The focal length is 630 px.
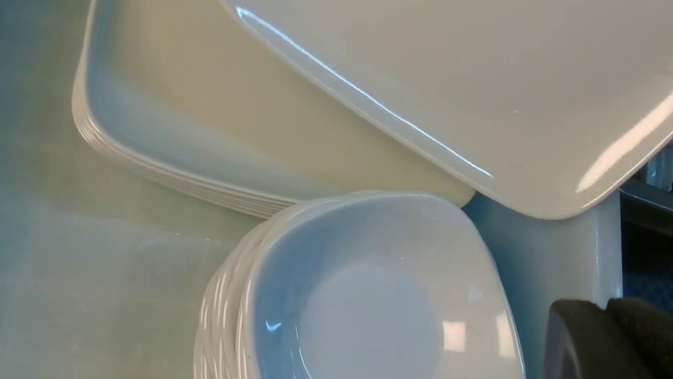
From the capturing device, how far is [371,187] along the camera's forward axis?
0.373 metres

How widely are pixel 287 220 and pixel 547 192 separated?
0.152 m

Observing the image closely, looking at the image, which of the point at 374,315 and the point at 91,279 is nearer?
the point at 374,315

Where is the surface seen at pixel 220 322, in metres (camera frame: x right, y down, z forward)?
(-0.051, 0.058, 0.276)

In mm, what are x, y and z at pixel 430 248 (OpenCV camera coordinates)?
(45, 28, 302)

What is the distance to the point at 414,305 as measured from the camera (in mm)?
304

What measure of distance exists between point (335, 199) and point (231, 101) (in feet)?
0.363

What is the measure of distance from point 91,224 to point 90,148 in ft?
0.153

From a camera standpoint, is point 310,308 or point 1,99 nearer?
point 310,308

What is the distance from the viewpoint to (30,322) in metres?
0.354

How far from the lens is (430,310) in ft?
1.003

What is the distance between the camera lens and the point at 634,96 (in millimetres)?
322

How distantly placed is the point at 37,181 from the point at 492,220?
10.84 inches

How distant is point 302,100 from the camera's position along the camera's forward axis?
0.375 m

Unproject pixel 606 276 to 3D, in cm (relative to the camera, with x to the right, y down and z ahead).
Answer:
(13.6, 4.4, 31.6)

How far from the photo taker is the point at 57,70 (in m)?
0.390

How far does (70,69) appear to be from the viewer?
1.289ft

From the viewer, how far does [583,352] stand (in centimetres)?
9.5

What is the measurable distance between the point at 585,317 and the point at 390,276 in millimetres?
201

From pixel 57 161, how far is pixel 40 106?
0.116 ft

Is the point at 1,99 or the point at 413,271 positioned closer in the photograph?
the point at 413,271
